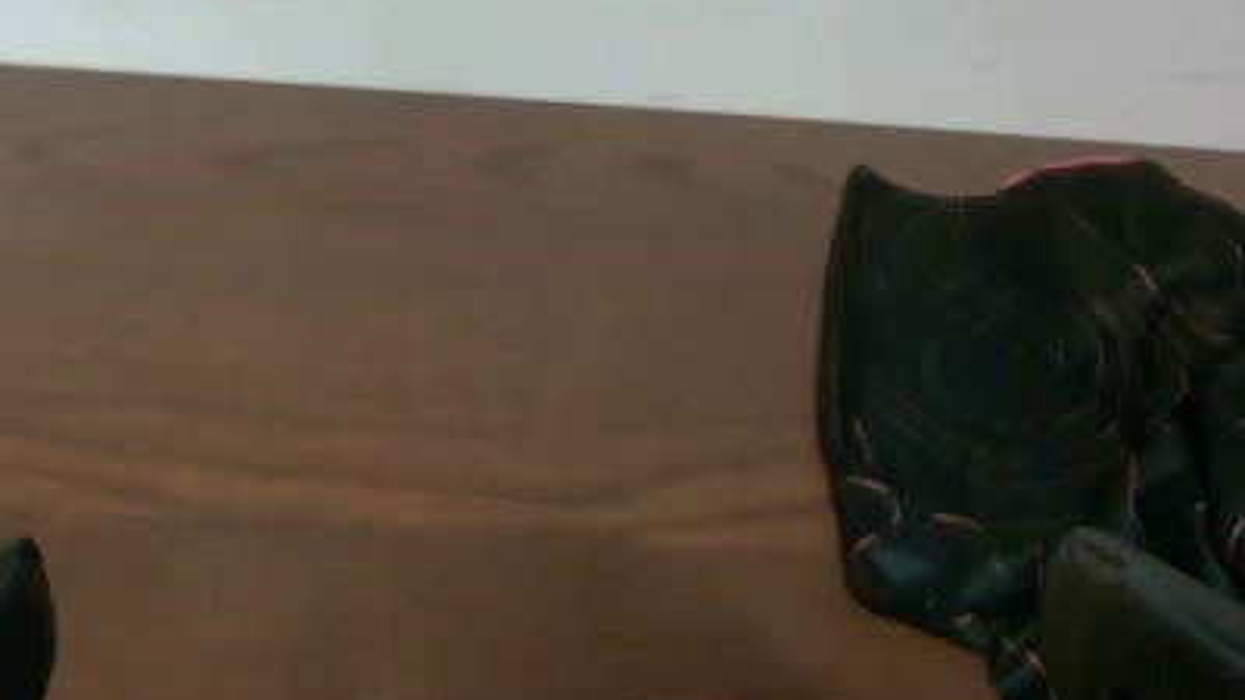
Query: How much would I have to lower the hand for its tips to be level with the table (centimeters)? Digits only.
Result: 16.6
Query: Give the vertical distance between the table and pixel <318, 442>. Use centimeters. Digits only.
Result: 0.0
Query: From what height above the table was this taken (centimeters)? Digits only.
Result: 24.5
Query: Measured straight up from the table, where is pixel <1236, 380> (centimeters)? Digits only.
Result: 3.0
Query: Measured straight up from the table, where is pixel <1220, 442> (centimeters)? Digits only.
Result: 3.0
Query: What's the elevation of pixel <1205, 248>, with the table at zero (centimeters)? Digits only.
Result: 4.4
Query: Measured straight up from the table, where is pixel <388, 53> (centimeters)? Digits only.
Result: 2.3
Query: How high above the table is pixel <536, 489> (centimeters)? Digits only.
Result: 0.0
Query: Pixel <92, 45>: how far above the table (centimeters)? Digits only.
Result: 1.5
